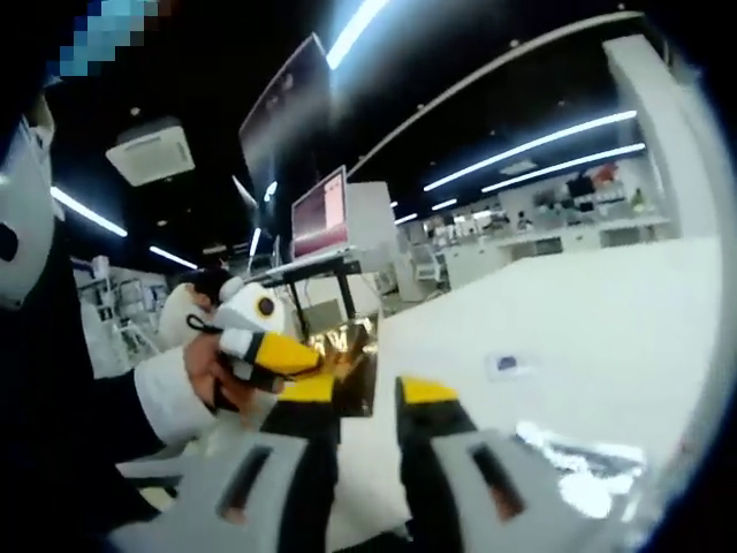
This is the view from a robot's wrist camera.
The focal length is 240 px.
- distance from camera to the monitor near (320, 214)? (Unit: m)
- The camera is 0.738m from the monitor near (320, 214).
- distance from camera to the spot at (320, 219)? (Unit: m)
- The camera is 0.738m from the spot at (320, 219).
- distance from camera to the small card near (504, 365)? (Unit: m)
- The camera is 0.228m from the small card near (504, 365).
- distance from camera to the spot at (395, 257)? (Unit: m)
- The camera is 3.915m from the spot at (395, 257).
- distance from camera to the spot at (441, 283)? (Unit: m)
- The camera is 3.316m from the spot at (441, 283).
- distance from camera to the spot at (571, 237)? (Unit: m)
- The camera is 1.654m from the spot at (571, 237).
